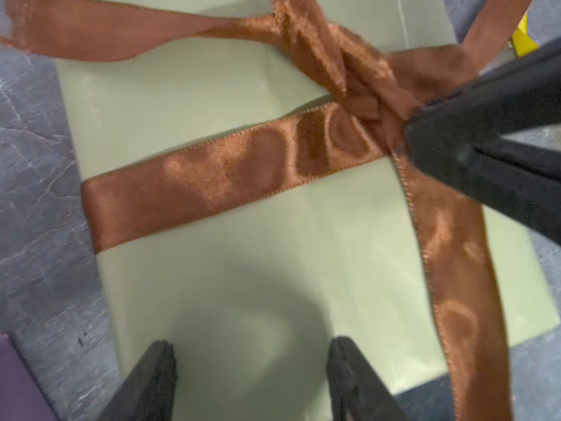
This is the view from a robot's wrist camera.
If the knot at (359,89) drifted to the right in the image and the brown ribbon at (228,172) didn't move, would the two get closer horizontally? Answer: No.
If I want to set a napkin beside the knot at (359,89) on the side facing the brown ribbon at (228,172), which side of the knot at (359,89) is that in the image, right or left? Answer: Left.
